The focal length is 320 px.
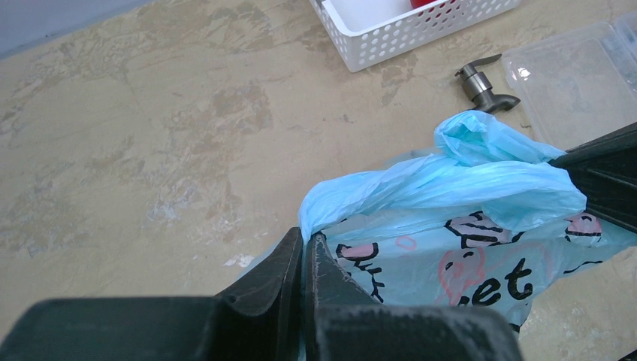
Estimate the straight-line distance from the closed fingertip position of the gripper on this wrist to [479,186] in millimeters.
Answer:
85

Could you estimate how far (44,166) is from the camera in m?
0.42

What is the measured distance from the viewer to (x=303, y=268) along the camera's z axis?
0.415 ft

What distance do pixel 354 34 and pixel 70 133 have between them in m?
0.40

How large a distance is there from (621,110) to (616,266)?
0.20 m

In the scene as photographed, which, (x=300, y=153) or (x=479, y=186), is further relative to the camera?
(x=300, y=153)

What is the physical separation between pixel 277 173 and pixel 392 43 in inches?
8.76

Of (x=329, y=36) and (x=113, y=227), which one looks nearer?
(x=113, y=227)

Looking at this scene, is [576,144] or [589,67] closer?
[576,144]

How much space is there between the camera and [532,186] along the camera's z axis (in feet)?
0.49

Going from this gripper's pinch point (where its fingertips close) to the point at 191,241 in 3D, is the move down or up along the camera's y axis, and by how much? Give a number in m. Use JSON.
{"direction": "down", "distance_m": 0.045}

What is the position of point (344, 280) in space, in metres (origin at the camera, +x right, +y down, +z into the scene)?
(0.006, 0.027, 0.089)

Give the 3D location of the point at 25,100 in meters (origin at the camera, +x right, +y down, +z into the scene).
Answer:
(-0.428, -0.119, 0.459)

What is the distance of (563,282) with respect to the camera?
34.6 centimetres

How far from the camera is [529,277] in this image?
0.19m

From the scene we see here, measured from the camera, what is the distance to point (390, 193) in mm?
154

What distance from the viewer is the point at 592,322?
1.089 ft

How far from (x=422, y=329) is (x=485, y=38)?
522mm

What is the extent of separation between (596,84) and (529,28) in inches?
4.58

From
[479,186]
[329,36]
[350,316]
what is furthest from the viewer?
[329,36]

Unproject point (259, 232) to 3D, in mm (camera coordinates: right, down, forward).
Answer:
(-75, 58, 380)

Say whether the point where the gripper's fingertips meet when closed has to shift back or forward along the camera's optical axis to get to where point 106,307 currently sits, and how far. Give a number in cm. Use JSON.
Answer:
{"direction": "back", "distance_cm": 11.5}

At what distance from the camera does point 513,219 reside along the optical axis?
0.17 m

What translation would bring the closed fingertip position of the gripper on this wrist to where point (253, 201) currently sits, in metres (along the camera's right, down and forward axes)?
(-0.077, -0.002, 0.245)

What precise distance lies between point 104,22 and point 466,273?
612 mm

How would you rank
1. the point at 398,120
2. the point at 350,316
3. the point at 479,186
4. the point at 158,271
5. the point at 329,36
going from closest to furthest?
the point at 350,316
the point at 479,186
the point at 158,271
the point at 398,120
the point at 329,36

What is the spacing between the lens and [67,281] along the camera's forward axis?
0.37 metres
